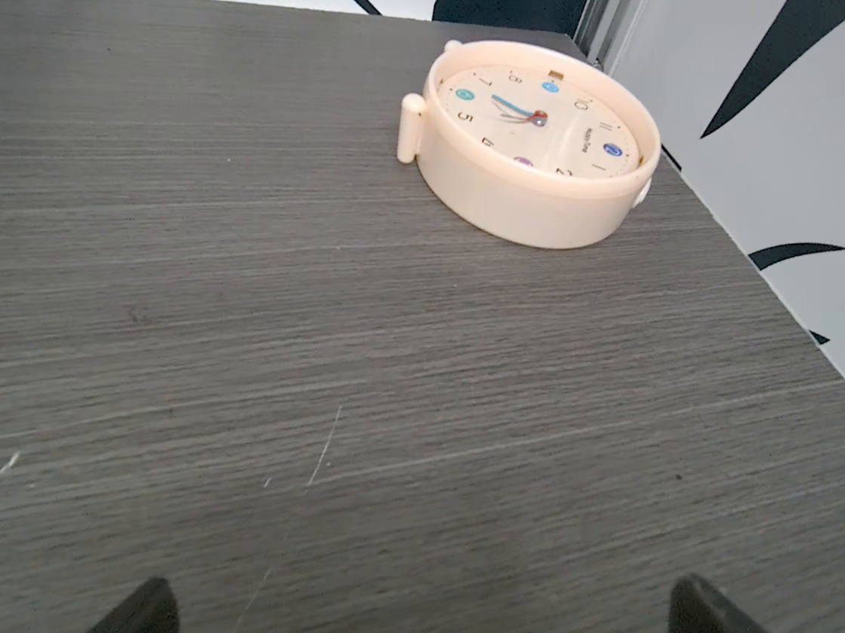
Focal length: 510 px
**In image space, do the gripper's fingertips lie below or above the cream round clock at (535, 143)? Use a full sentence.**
The gripper's fingertips appear below the cream round clock at (535, 143) in the image.

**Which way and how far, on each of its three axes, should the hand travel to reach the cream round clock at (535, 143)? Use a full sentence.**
Expressed in the hand's own frame, the displacement to the cream round clock at (535, 143) is 5.2 cm to the right, 4.2 cm up and 19.7 cm forward.

